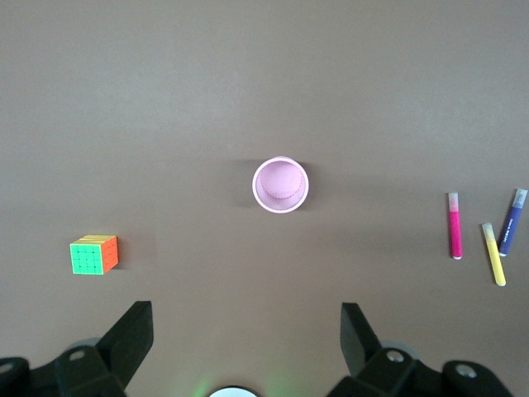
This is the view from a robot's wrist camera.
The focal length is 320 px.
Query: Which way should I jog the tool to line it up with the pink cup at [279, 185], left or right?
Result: Right
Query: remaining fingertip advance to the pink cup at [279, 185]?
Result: 0.435 m
